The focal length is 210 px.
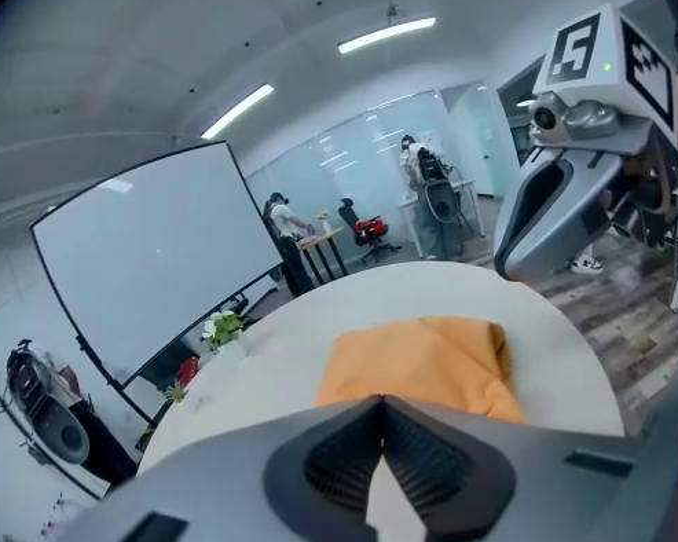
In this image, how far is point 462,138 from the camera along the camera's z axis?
11.053 feet

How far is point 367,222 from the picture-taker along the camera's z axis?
3.382 metres

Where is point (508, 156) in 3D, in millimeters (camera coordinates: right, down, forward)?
(2821, -2129, 2669)

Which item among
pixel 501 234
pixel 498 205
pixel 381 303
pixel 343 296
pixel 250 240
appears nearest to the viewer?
pixel 501 234

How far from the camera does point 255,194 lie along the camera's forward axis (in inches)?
156.09

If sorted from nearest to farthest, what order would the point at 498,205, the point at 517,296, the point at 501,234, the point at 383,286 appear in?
the point at 501,234, the point at 517,296, the point at 383,286, the point at 498,205

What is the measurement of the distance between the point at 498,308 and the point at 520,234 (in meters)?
0.225

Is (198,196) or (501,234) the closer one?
(501,234)

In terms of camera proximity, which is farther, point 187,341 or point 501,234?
point 187,341

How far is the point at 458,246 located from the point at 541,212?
2.556 meters

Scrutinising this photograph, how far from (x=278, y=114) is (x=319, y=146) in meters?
1.006

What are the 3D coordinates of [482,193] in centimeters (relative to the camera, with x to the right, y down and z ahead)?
(300.2, -178.1, 371.3)

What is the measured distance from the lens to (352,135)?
3274mm

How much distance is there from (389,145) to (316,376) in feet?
12.445

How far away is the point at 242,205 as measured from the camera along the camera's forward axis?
125.8 cm

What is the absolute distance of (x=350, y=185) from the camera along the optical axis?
11.740ft

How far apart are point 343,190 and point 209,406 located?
3687 millimetres

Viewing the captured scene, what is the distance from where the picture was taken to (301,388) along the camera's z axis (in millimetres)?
334

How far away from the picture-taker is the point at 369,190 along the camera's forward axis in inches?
139.41

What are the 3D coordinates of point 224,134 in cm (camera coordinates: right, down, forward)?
(-230.3, -268.9, 360.2)

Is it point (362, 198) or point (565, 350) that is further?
point (362, 198)

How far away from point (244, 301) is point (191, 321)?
219.9cm

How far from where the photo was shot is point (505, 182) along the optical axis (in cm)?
301.1
